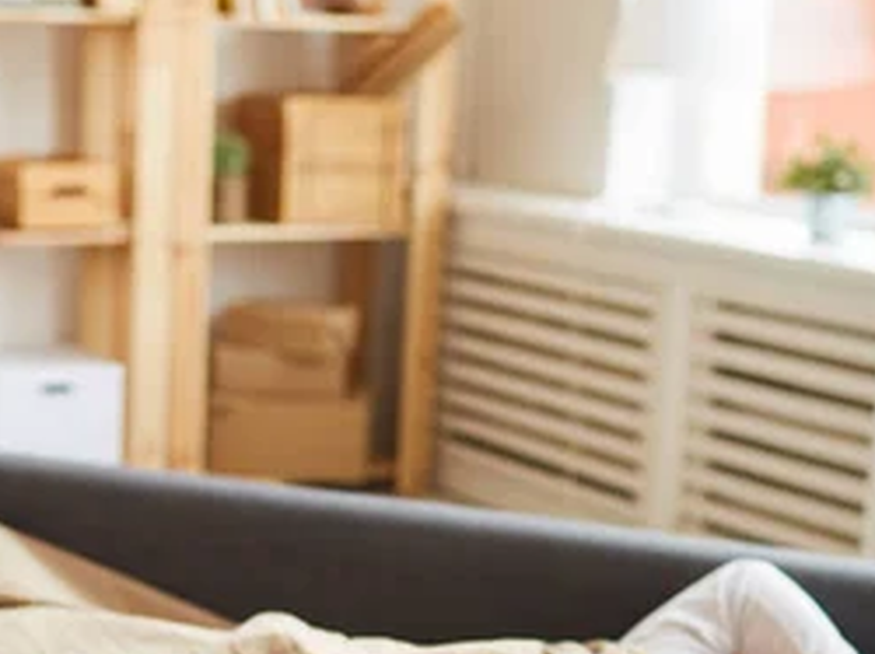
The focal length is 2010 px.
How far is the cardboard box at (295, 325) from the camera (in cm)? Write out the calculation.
Opposite edges: (212, 322), (360, 336)
Physical size ≈ 37.4 cm
Apparent size = √((360 - 212)² + (336 - 322)²) = 149 px
Distance from the camera = focal length · physical size / apparent size = 2010 · 37.4 / 149 = 504.5 cm
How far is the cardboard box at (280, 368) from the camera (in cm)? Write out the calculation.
Opposite edges: (210, 368), (351, 379)
Physical size ≈ 35.6 cm
Apparent size = √((351 - 210)² + (379 - 368)²) = 141 px
Distance from the camera = focal length · physical size / apparent size = 2010 · 35.6 / 141 = 507.5 cm
